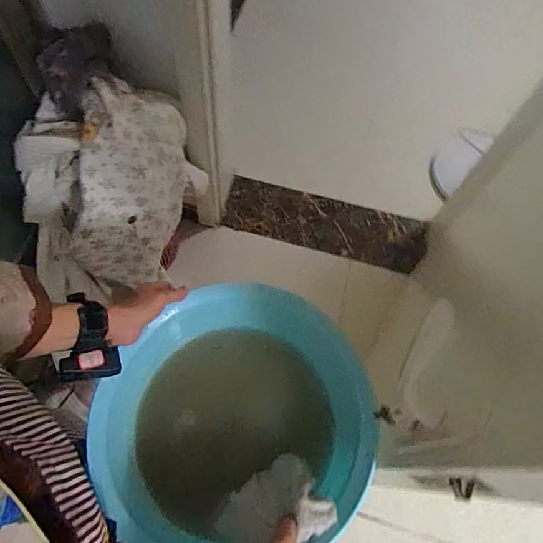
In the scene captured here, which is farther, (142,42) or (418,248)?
(418,248)

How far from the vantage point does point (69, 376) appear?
516 millimetres

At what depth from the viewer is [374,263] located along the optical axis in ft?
5.328

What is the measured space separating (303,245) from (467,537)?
39.50 inches

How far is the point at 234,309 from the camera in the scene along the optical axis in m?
0.685

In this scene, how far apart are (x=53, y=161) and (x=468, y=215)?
1.135 m

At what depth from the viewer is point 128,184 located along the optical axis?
3.128 feet

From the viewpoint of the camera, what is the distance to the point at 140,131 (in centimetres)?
97.4

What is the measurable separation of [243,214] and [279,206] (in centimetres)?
14.5

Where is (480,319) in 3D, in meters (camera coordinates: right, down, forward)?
(0.628, 0.143, 1.367)

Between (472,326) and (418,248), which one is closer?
(472,326)

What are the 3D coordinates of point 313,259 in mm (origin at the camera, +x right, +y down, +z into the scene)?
(155, -46, 1630)

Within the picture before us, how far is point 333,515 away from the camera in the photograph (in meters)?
0.544

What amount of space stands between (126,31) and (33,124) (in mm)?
311

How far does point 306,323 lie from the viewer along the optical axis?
67.3cm

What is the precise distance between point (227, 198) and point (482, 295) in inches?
36.80

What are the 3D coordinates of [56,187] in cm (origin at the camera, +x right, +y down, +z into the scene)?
(-52.0, -20.3, 101.4)

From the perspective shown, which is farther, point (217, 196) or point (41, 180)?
point (217, 196)

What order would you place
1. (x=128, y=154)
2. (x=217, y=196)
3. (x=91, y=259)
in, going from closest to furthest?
1. (x=128, y=154)
2. (x=91, y=259)
3. (x=217, y=196)

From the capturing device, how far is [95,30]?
3.199 ft

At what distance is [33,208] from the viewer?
1.051 meters

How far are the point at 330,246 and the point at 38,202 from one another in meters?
1.007

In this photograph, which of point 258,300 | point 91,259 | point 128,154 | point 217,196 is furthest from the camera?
point 217,196
